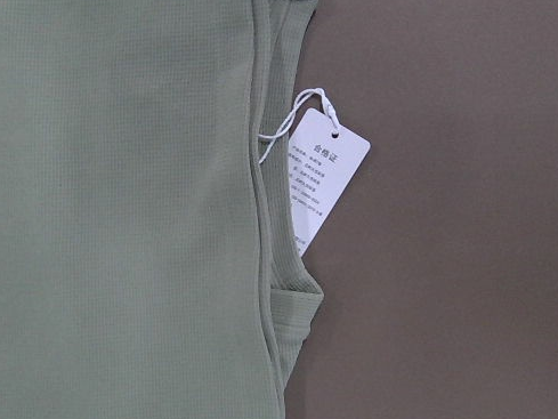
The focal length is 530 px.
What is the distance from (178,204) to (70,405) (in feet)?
0.424

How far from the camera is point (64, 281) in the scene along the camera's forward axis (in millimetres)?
300

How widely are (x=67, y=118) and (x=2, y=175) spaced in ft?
0.162

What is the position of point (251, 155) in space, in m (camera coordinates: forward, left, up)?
(0.287, 0.015, 0.029)

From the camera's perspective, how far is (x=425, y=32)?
28.0 centimetres

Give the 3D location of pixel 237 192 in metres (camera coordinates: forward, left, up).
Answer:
(0.289, 0.022, 0.009)

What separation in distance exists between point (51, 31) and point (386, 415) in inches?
11.04

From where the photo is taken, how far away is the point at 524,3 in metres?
0.275

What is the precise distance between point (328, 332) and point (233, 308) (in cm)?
5.4

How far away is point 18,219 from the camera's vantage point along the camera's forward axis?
0.302 m

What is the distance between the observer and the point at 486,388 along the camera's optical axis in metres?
0.281

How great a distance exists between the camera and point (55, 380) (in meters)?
0.301

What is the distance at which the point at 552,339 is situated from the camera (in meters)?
0.277

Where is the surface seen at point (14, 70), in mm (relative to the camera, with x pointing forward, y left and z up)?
(299, 147, 77)

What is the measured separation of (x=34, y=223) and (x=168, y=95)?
0.104 metres

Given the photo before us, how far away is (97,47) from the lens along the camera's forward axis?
0.295 meters

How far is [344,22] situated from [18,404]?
0.920 ft

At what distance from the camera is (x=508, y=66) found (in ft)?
0.908
